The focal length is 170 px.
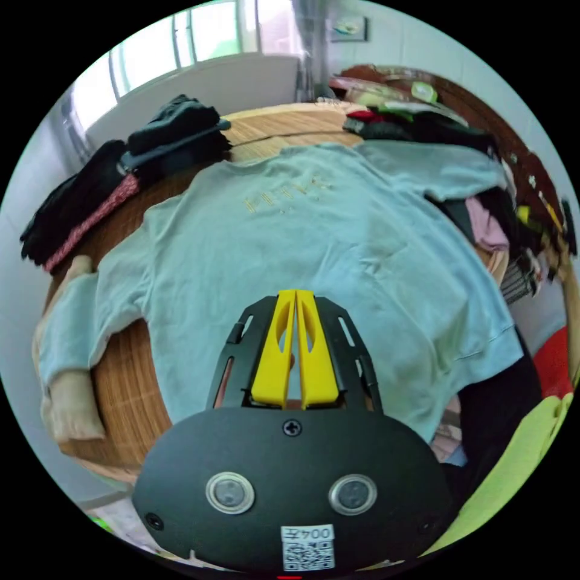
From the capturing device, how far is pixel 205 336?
234mm

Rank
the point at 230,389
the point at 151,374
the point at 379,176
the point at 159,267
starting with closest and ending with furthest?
the point at 230,389 < the point at 151,374 < the point at 159,267 < the point at 379,176

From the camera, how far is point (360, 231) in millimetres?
309

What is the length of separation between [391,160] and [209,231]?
2.017 ft

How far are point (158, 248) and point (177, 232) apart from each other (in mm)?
56

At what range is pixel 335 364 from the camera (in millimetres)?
72

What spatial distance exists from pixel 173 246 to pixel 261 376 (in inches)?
14.20

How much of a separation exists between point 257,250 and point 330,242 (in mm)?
135

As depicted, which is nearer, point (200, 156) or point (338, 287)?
point (338, 287)

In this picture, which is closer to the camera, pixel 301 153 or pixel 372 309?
pixel 372 309

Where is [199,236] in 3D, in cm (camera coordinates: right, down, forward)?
(-19.2, -12.1, 31.1)

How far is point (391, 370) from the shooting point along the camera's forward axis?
0.212 meters

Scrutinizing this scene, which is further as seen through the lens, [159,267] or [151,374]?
[159,267]

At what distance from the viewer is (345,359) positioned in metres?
0.074

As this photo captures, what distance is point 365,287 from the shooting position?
0.258 meters

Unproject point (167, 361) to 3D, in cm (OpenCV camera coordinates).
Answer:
(-19.1, 10.2, 20.7)

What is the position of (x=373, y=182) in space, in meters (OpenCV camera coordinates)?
(0.227, -0.314, 0.382)

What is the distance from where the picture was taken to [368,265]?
0.275m

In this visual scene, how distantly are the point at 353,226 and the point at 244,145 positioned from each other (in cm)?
61.9

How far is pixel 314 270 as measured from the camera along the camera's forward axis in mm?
277

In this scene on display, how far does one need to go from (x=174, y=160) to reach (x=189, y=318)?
60.9cm

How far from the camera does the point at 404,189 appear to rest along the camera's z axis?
355mm

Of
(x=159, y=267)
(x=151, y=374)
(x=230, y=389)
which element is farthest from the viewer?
(x=159, y=267)
